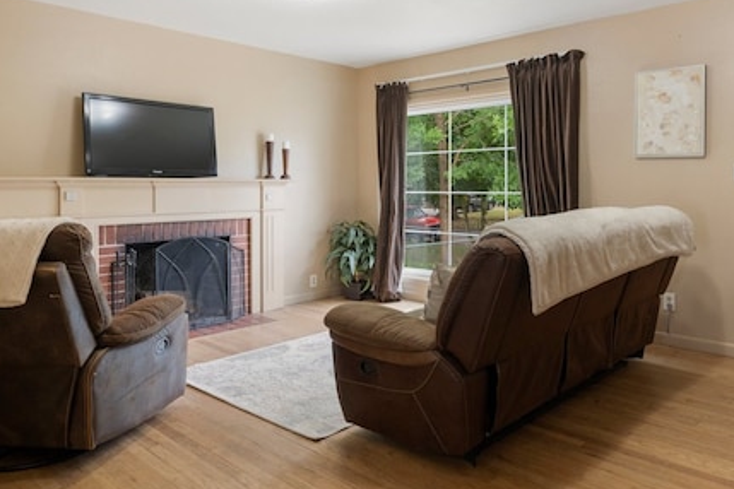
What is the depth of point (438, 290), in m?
2.36
